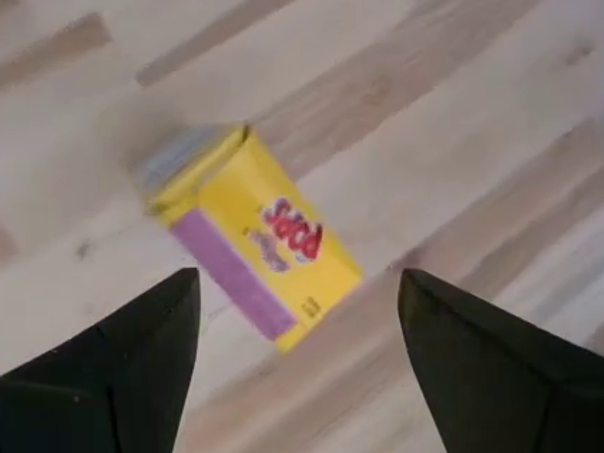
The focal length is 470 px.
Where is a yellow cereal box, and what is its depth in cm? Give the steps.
Pixel: (230, 205)
Edge pixels: (205, 267), (296, 186)
Size in the image = √((296 − 205)² + (267 − 186)²) = 122 px
Physical size ≈ 3.8 cm
Depth = focal length × physical size ÷ size in the image = 470 × 3.8 ÷ 122 = 14.6 cm
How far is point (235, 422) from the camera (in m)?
0.295
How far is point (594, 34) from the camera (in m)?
0.329
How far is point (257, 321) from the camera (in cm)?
15.7
